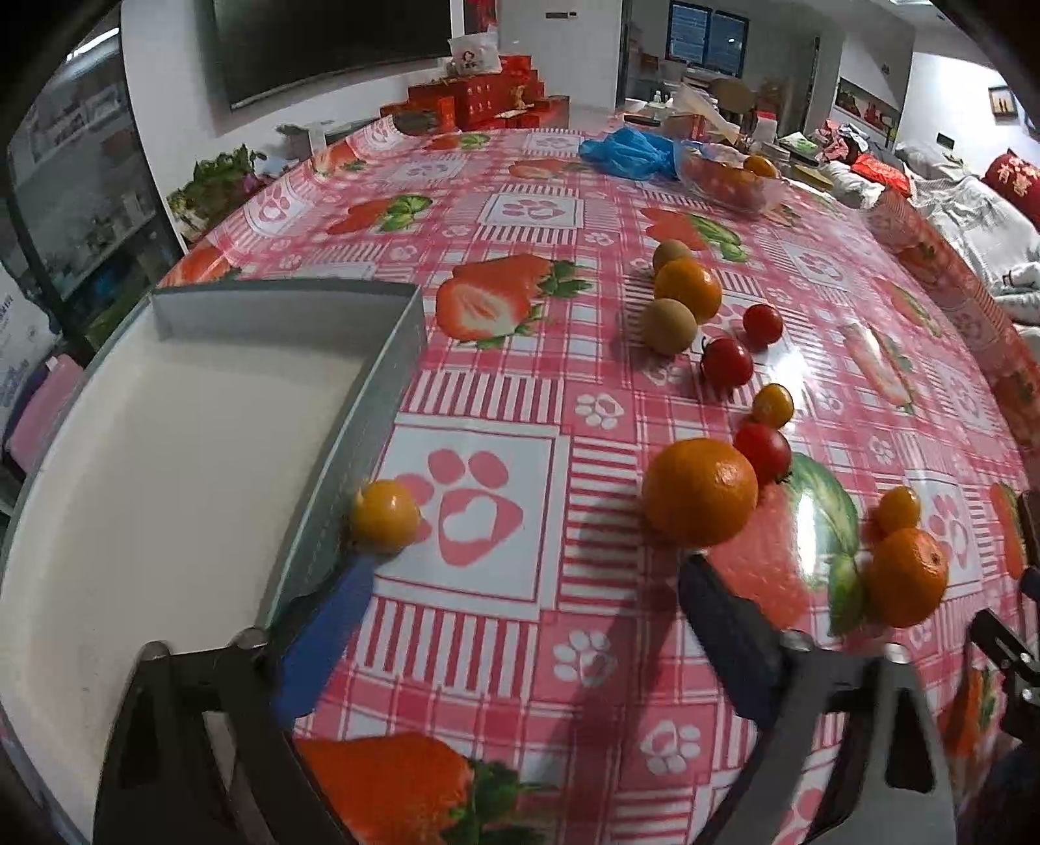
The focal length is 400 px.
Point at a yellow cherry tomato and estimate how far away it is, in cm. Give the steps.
Location: (384, 515)
Edge pixels: (367, 482), (397, 552)
Apparent size = √((397 - 367)² + (552 - 482)²) = 76 px
Real size ≈ 2.4 cm
Depth = focal length · real size / apparent size = 400 · 2.4 / 76 = 12.6 cm
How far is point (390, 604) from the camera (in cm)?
11.7
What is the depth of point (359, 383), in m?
0.166
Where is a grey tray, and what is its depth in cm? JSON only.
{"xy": [384, 389], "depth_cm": 14.5}
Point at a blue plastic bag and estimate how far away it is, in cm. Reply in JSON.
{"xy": [627, 150], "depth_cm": 32.5}
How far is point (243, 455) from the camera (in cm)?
14.4
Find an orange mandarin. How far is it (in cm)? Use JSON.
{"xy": [701, 490], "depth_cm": 10.8}
